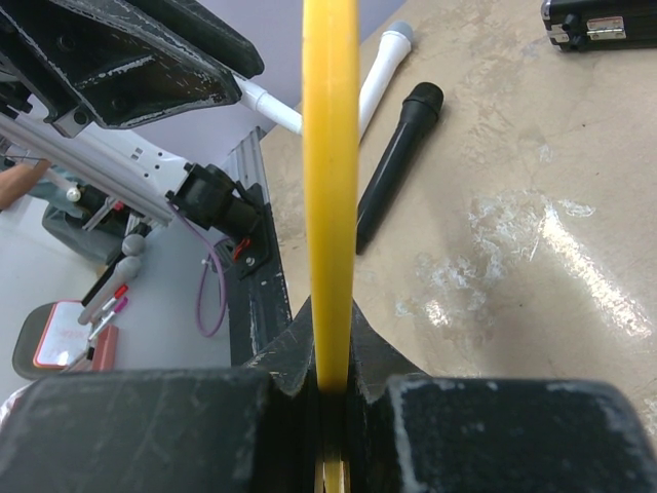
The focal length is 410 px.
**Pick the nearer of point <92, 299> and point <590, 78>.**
Point <590, 78>.

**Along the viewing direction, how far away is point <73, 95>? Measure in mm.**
Around 181 mm.

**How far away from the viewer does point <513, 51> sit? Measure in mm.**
Around 488 mm.

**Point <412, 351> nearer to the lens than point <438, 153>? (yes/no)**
Yes.

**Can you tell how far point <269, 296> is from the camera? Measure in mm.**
Around 568 mm.

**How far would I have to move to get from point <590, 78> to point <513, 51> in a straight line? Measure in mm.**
Around 117 mm.

